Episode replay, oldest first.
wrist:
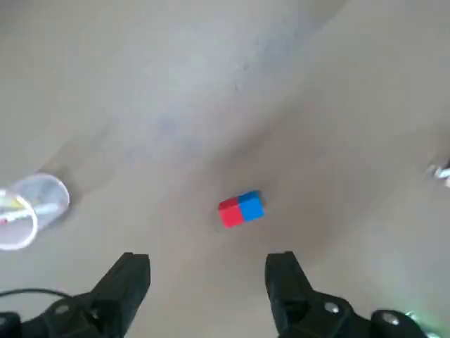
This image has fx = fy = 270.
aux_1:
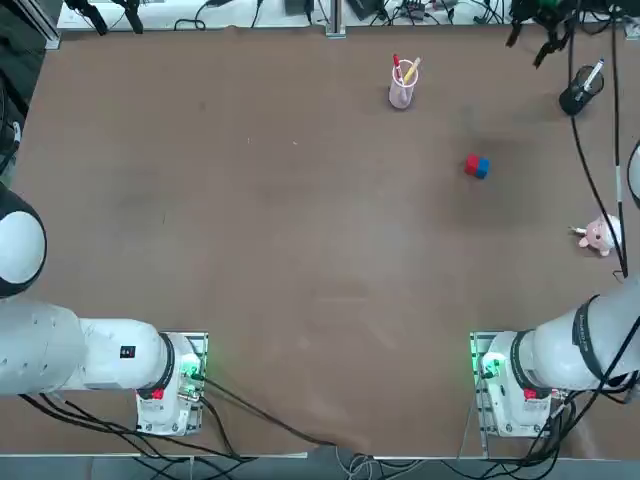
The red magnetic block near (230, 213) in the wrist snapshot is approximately 3.4 cm in width.
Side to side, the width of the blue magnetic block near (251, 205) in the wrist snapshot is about 3.6 cm.
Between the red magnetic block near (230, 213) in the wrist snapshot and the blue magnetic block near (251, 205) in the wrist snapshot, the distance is 3.6 cm.
